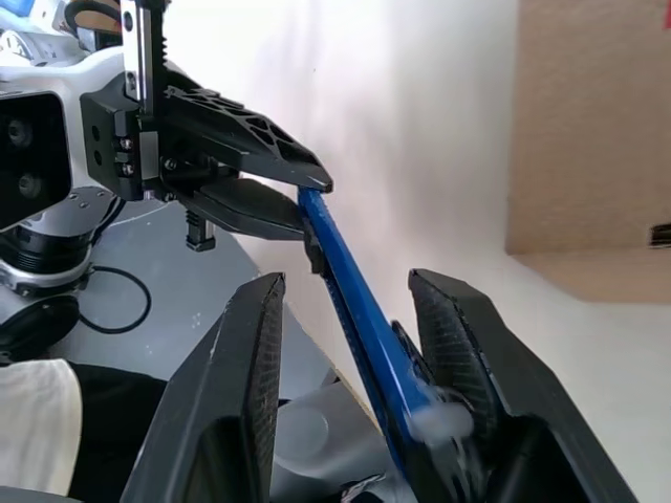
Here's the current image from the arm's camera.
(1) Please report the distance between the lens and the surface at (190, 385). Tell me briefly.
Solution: Estimated at 6.3 cm.
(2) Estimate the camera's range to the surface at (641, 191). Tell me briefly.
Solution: Roughly 9.1 cm from the viewpoint.
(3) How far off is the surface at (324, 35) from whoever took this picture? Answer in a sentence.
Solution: The depth is 29.7 cm.
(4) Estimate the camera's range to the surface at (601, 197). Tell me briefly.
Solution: 9.6 cm, roughly.
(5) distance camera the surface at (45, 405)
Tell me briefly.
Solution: Maybe 57.6 cm.
